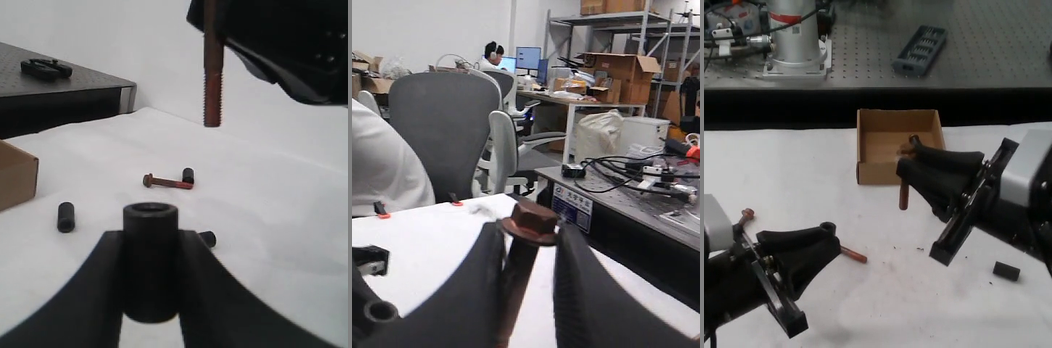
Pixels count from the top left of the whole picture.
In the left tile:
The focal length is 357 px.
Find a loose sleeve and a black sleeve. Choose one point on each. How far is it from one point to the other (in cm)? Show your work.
Loose sleeve: pixel (187, 175), depth ≈ 53.5 cm
Black sleeve: pixel (149, 260), depth ≈ 10.5 cm
Offset in the image plane ≈ 6.3 cm
Depth offset = 53.5 − 10.5 = 43.0 cm
Total distance = √(offset in the image plane² + depth offset²) = √(6.3² + 43.0²) = 43.5 cm
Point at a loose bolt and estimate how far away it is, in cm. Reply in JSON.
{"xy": [167, 181], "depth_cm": 51.6}
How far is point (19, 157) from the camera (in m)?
0.42
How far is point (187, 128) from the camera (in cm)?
83.0
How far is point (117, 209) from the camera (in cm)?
43.6
